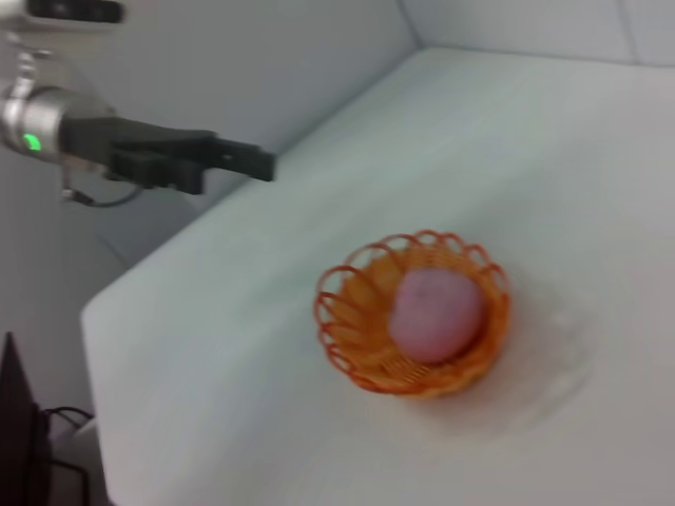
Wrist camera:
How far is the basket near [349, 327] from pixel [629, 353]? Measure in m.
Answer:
0.217 meters
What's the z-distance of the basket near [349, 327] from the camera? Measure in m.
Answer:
0.543 meters
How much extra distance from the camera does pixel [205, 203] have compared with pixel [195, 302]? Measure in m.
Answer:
0.182 meters
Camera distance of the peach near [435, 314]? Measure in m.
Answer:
0.466 meters
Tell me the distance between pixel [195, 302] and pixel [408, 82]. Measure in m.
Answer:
0.449 meters
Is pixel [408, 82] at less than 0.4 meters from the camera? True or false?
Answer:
False
